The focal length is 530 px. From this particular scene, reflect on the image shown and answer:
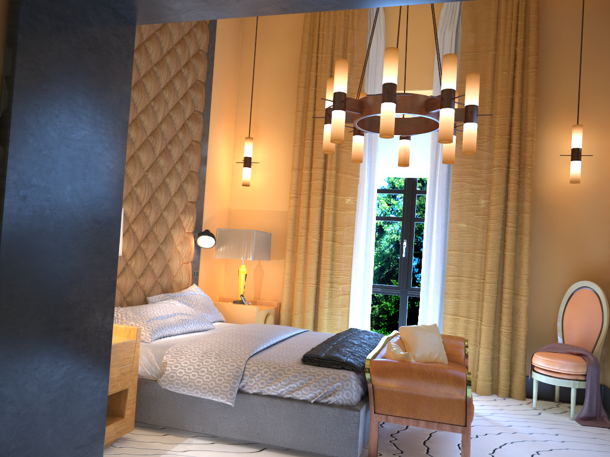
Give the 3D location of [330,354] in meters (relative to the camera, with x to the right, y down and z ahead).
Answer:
(0.16, 0.72, 3.29)

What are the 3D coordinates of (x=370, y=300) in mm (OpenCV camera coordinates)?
(673, 626, 5446)

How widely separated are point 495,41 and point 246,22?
2760 millimetres

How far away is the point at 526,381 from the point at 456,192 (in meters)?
1.93

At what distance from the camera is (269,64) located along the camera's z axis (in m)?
5.98

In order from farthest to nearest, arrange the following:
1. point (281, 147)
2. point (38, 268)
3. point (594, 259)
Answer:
1. point (281, 147)
2. point (594, 259)
3. point (38, 268)

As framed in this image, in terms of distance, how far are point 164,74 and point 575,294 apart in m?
4.15

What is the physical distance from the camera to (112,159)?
2.08 meters

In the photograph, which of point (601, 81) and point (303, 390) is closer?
point (303, 390)

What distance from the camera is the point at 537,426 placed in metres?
4.07

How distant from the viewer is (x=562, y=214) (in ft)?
16.5

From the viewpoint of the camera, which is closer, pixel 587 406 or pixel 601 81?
pixel 587 406

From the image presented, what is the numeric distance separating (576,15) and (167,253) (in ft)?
14.7

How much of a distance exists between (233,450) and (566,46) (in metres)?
4.73

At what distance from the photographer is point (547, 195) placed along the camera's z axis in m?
5.09

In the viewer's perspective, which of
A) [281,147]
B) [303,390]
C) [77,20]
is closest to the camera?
[77,20]

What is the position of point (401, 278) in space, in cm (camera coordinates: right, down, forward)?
(104, 41, 567)

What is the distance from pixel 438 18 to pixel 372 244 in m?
2.45

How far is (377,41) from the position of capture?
5.56 metres

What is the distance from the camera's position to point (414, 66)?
5515mm

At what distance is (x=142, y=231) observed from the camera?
168 inches

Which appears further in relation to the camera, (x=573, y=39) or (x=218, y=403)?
(x=573, y=39)

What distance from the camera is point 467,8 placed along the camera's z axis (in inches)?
206
